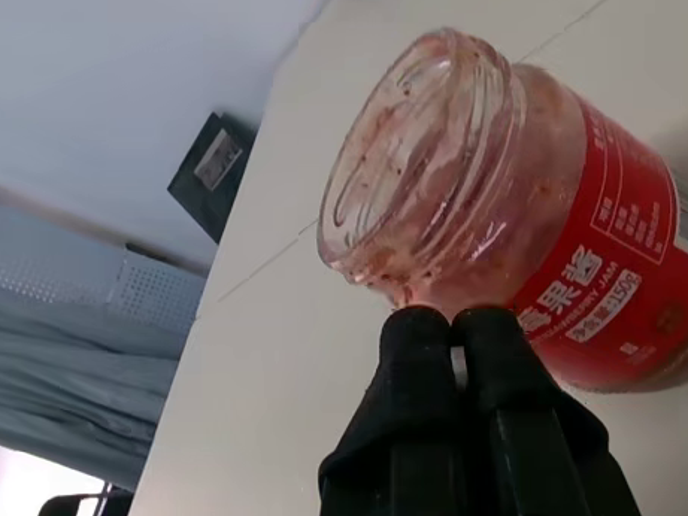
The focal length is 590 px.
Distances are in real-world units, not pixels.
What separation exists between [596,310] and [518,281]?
0.02 m

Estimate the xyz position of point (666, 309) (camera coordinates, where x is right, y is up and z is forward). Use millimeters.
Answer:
(72, -11, 125)

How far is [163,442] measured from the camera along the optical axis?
598mm

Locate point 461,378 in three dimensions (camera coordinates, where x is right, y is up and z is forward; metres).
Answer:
(0.017, -0.017, 0.081)

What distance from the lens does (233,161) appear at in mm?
1084

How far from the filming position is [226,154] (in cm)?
108.1

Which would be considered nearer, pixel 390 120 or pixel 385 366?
pixel 385 366

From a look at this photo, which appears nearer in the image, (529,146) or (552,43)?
(529,146)

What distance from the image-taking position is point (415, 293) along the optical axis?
0.413 feet

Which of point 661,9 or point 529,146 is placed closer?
point 529,146

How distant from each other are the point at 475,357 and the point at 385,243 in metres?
0.05

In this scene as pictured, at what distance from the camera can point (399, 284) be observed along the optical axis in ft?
0.41

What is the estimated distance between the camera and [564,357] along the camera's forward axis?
133 mm

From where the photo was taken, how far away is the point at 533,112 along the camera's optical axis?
0.394ft

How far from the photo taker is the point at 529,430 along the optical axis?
6.4 cm

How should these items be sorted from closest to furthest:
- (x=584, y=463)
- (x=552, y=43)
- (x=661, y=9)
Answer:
(x=584, y=463)
(x=661, y=9)
(x=552, y=43)

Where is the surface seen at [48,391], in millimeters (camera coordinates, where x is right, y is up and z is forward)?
(-677, -309, 1379)

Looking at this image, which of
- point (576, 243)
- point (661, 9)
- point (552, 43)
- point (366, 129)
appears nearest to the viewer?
point (576, 243)

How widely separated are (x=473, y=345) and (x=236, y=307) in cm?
48.2

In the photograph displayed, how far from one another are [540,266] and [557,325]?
0.66 inches

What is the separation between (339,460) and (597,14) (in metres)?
0.23

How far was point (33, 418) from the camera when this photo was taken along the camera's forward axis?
1355 mm

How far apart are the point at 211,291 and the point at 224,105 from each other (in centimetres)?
44.8
